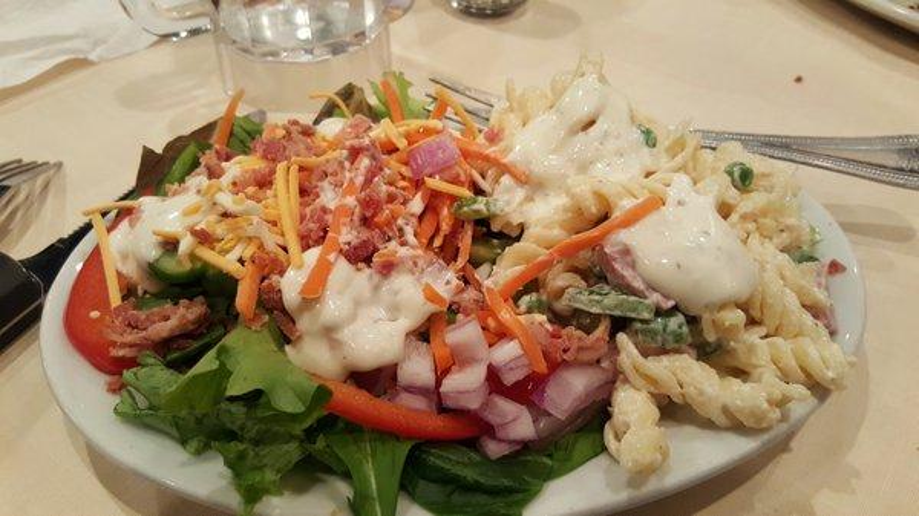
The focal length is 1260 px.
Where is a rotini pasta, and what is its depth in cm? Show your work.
Position in the image: (634, 431)
Endpoints: (622, 380), (647, 472)
Span in pixels = √((647 − 622)² + (472 − 380)²) = 95 px
Physical span ≈ 2.7 cm
Depth = focal length × physical span ÷ span in pixels = 1260 × 2.7 ÷ 95 = 35.8 cm
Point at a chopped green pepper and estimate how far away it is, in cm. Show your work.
Position in the image: (608, 302)
Endpoints: (564, 294), (653, 310)
Span in pixels = √((653 − 564)² + (310 − 294)²) = 90 px
Physical span ≈ 2.7 cm
Depth = focal length × physical span ÷ span in pixels = 1260 × 2.7 ÷ 90 = 37.8 cm
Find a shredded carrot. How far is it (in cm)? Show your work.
Position in the image: (581, 244)
Endpoints: (500, 290), (659, 198)
Span in pixels = √((659 − 500)² + (290 − 198)²) = 184 px
Physical span ≈ 5.7 cm
Depth = focal length × physical span ÷ span in pixels = 1260 × 5.7 ÷ 184 = 39.0 cm
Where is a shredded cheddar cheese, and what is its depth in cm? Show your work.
Position in the image: (287, 216)
Endpoints: (277, 164), (296, 267)
Span in pixels = √((296 − 277)² + (267 − 164)²) = 105 px
Physical span ≈ 3.3 cm
Depth = focal length × physical span ÷ span in pixels = 1260 × 3.3 ÷ 105 = 39.6 cm
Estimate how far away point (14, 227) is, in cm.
52.0
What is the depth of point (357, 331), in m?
0.37
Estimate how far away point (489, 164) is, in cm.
42.9
